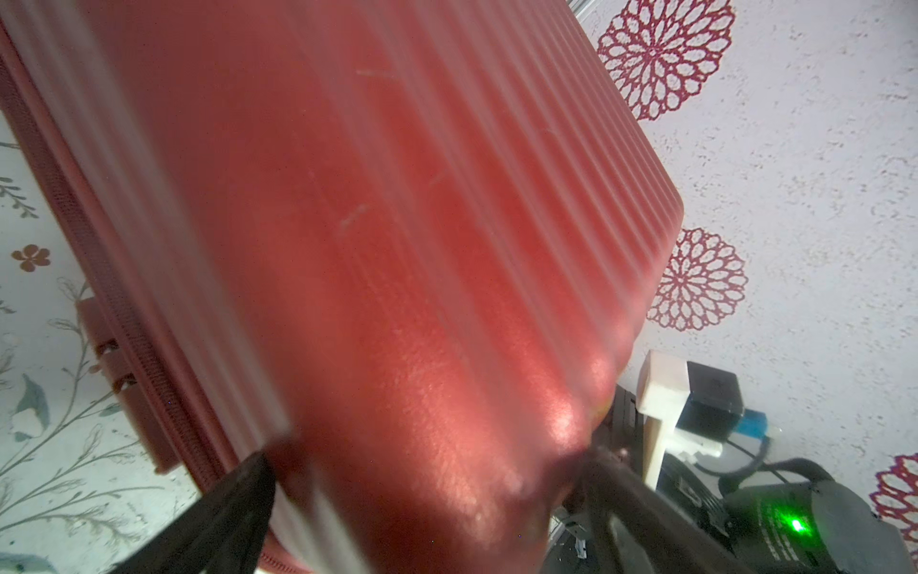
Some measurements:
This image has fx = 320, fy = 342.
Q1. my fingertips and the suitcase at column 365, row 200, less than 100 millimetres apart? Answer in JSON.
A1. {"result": true}

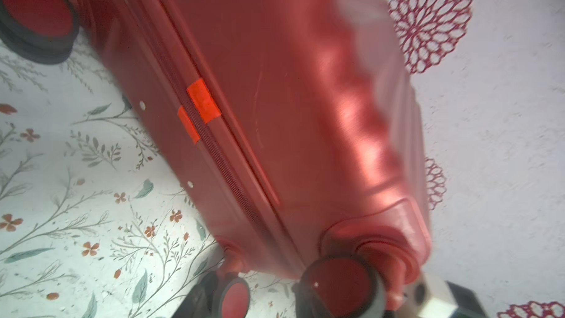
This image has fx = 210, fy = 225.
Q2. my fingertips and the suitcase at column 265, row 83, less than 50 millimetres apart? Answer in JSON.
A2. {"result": false}

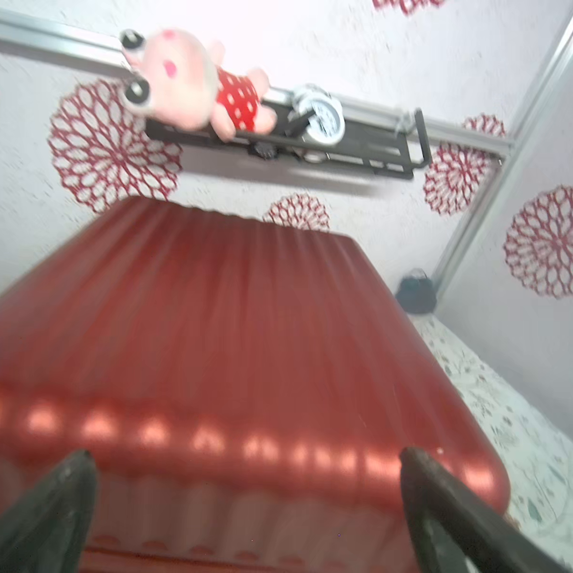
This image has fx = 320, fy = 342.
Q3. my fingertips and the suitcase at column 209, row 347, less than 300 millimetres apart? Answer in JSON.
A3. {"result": true}

